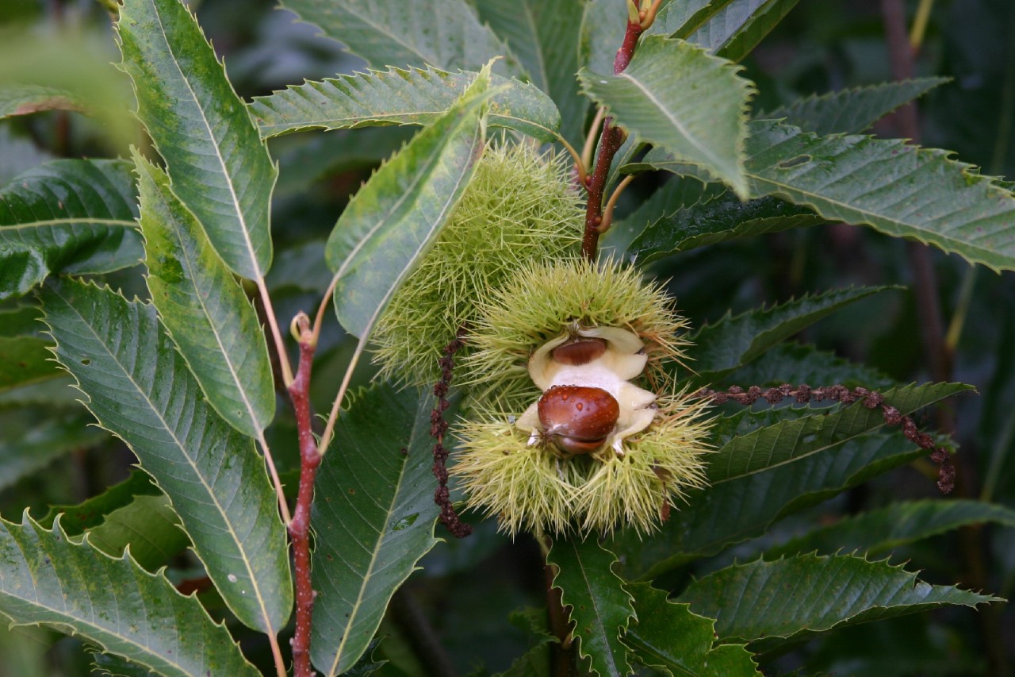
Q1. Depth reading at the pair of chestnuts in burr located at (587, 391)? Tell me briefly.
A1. 40.2 cm.

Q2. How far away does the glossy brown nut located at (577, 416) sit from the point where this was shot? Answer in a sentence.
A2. The camera is 39.6 cm from the glossy brown nut located at (577, 416).

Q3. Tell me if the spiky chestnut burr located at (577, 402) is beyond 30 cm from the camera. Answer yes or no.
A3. Yes

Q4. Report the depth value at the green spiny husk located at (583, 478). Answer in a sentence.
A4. I'd say 40.4 cm.

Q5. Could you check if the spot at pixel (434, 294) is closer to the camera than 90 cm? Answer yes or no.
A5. Yes

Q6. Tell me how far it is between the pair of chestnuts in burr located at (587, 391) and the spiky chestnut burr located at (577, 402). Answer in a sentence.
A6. They're about 0.6 cm apart.

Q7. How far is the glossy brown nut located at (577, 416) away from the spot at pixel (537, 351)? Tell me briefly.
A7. About 3.0 cm, straight-line.

